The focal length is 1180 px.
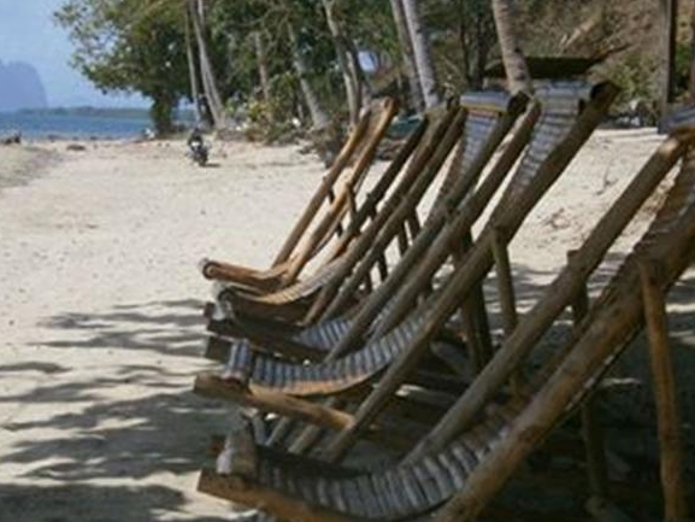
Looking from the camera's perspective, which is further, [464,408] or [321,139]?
[321,139]

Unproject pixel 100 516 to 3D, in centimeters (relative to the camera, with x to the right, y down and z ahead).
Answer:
(-73, 76, 345)

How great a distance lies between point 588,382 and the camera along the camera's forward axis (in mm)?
2176

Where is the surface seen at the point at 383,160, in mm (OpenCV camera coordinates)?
(537, -1504, 17995)

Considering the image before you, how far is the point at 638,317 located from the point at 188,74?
4601 centimetres

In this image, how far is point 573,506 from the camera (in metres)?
3.48

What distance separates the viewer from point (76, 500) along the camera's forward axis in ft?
11.8

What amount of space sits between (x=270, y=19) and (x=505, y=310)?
2258cm

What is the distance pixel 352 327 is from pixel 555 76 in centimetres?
1198

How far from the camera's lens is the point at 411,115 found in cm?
2238

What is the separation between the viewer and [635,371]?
4.97 m

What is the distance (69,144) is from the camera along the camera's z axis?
44.1 meters

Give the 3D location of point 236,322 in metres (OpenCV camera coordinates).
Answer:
(-0.39, 0.21, 4.11)

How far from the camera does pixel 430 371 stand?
161 inches

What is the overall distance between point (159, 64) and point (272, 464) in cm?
4433

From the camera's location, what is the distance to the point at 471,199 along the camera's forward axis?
3.45 m

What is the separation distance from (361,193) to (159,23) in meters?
30.5

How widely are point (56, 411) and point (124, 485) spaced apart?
104cm

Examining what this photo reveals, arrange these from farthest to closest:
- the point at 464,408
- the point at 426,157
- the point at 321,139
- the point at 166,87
the point at 166,87 → the point at 321,139 → the point at 426,157 → the point at 464,408

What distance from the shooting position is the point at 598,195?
1011 centimetres

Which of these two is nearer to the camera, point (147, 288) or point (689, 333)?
point (689, 333)

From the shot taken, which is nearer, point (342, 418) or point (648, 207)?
point (342, 418)

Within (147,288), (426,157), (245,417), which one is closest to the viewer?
(245,417)
